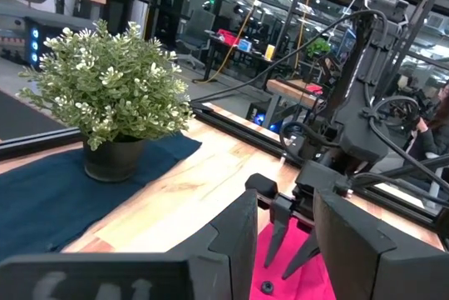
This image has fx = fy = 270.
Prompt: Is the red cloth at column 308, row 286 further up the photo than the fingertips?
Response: Nope.

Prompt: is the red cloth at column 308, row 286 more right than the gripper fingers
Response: Yep.

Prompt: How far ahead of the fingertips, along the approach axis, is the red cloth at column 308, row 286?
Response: 18.6 cm ahead.

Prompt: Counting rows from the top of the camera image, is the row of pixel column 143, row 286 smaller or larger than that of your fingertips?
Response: The row number is larger for pixel column 143, row 286.

